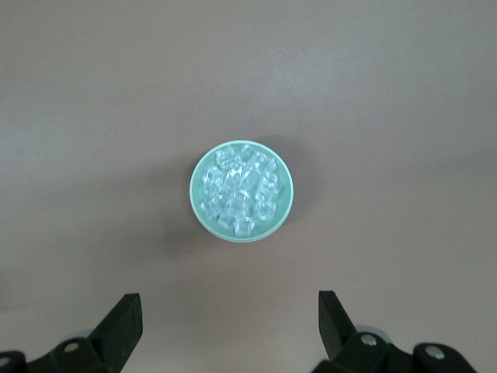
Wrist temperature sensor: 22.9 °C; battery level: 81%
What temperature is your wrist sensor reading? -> The wrist sensor is reading 22.9 °C.
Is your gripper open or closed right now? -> It is open.
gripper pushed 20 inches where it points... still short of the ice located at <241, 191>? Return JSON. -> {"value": false}
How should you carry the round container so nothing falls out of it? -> Keep it level and move slowly.
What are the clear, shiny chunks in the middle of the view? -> They look like ice cubes or clear plastic pieces.
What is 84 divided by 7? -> 12
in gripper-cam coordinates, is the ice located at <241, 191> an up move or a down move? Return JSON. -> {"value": "up"}
